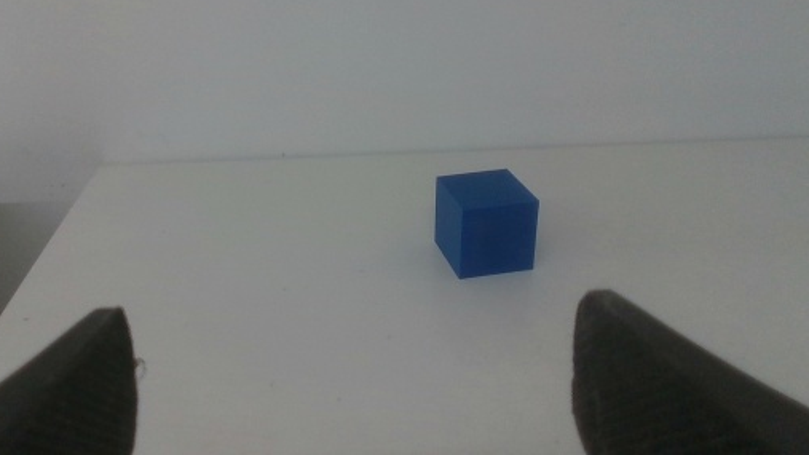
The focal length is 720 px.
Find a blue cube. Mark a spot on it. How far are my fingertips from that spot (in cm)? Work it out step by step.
Where the fingertips would meet: at (360, 356), depth ≈ 11.9 cm
Blue cube: at (484, 222), depth ≈ 44.9 cm
Ahead = object depth − fingertip depth = 44.9 − 11.9 = 33.0 cm
Right of the fingertips ≈ 8.8 cm
Down from the fingertips ≈ 0.3 cm
Total distance = √(ahead² + right² + down²) = √(33.0² + 8.8² + 0.3²) = 34.2 cm
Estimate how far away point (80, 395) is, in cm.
9.7
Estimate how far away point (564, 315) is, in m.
0.43
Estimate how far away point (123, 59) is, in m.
0.61
